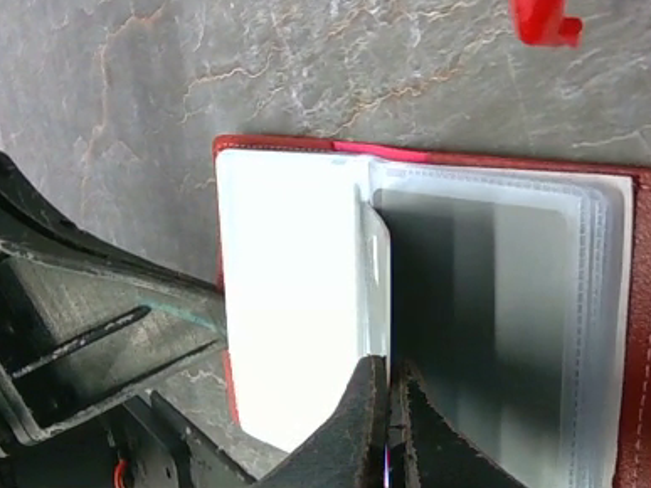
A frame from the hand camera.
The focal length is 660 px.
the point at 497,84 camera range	13.5 centimetres
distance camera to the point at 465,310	14.3 centimetres
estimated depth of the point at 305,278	19.0 centimetres
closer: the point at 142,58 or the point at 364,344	the point at 364,344
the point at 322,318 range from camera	18.8 centimetres
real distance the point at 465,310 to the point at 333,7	8.7 centimetres
